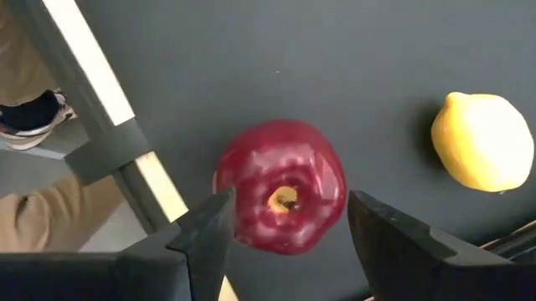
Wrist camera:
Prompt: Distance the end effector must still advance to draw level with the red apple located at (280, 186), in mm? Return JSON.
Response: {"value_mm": 11}

